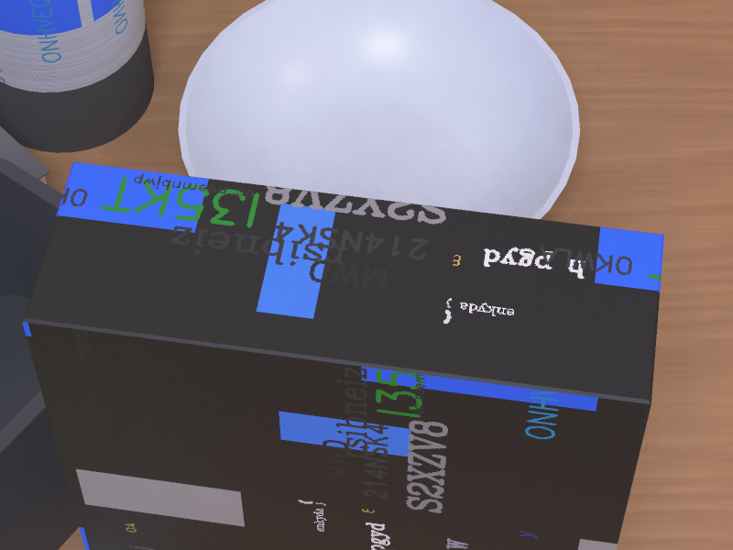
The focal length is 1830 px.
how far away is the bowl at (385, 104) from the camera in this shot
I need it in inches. 31.8
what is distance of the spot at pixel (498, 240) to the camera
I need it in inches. 20.2
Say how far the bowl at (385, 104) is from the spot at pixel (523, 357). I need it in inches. 13.2
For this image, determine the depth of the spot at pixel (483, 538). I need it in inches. 22.0
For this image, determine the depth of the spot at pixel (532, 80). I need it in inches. 31.0
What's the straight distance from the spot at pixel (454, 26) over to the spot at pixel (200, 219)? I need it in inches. 12.5
